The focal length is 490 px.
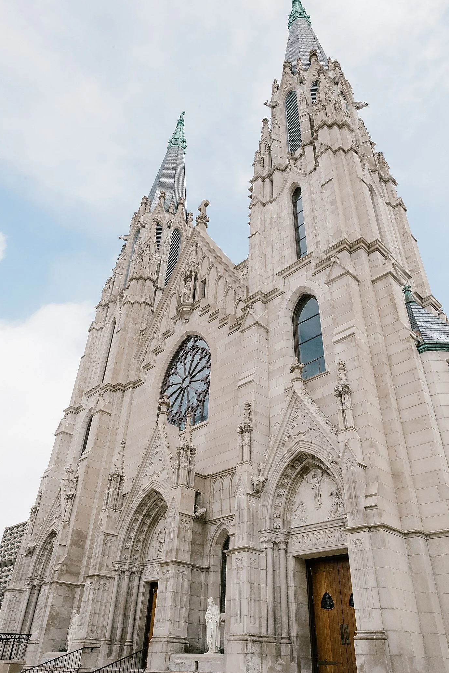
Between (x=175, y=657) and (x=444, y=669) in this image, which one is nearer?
(x=444, y=669)

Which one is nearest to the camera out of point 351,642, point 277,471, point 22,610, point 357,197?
point 351,642

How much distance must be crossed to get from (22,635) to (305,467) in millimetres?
15863

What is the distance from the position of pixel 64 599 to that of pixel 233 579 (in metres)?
9.31

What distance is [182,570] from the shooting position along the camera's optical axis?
14.6m

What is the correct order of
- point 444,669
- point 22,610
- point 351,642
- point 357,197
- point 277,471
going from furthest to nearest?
point 22,610
point 357,197
point 277,471
point 351,642
point 444,669

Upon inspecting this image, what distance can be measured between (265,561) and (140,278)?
65.2 feet

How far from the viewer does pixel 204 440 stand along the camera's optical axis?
18.0m

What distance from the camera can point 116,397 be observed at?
2422 cm

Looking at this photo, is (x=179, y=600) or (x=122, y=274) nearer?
(x=179, y=600)

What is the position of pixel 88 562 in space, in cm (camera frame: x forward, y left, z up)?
(1945, 535, -891)

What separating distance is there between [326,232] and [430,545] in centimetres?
1044

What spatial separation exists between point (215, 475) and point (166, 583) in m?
3.62

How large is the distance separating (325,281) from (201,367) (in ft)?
24.6

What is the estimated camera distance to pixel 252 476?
13966 millimetres

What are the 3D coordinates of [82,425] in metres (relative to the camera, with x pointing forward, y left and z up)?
(26.66, 7.69, -4.84)

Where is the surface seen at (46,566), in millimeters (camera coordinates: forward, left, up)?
(23178, 8356, -10799)

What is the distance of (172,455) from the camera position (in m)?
17.4

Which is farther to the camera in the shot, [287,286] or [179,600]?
[287,286]

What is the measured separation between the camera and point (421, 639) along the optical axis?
33.3 ft

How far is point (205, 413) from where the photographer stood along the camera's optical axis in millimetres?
19450

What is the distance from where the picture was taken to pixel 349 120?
21816 mm

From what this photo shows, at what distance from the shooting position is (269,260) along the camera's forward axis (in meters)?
19.4
